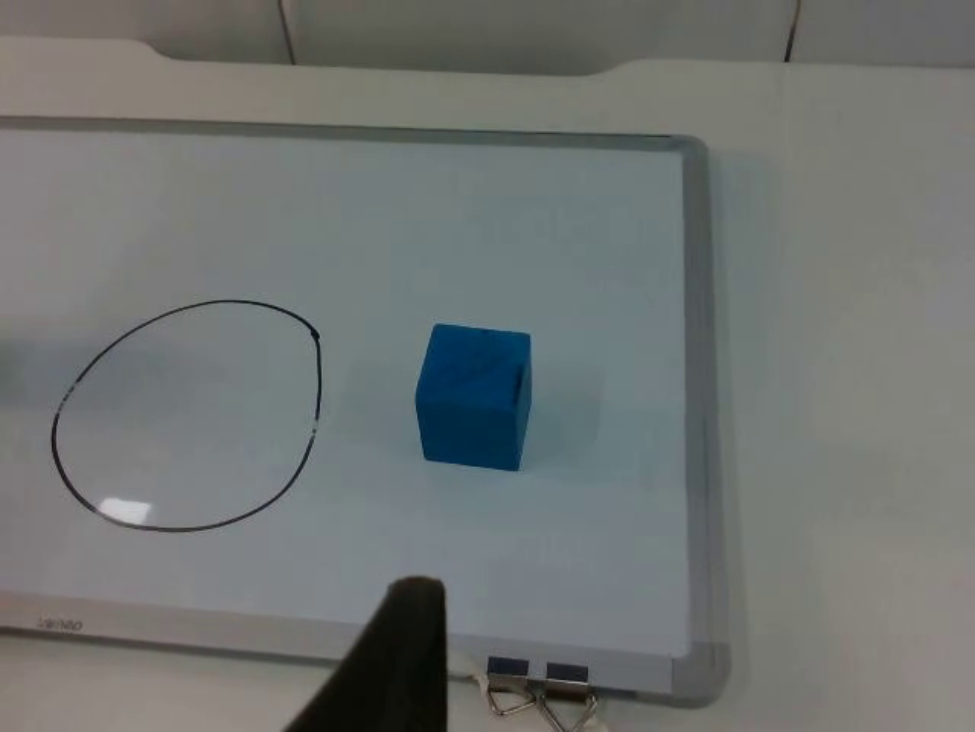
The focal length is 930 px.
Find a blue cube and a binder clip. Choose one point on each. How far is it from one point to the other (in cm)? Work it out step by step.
Blue cube: at (476, 395), depth ≈ 43.1 cm
Binder clip: at (532, 687), depth ≈ 39.7 cm
Difference across the image ≈ 12.6 cm
Depth difference = 43.1 − 39.7 = 3.4 cm
Total distance = √(difference across the image² + depth difference²) = √(12.6² + 3.4²) = 13.1 cm
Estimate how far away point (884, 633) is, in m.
0.410
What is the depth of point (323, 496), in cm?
46.3
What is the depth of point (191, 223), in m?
0.606
